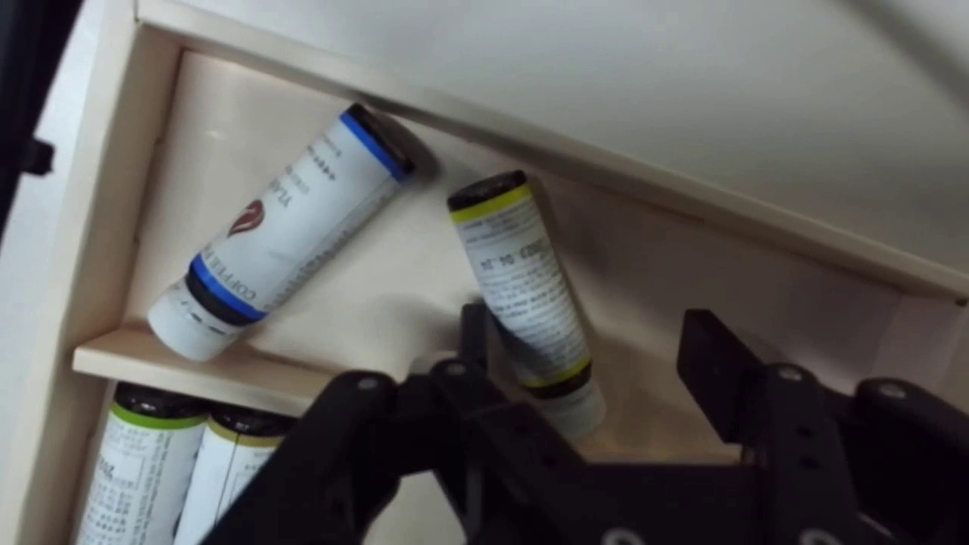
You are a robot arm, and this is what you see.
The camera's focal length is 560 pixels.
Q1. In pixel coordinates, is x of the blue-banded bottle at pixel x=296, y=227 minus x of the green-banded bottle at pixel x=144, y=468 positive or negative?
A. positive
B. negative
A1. A

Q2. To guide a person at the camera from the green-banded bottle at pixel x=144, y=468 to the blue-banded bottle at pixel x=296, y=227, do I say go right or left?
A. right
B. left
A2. A

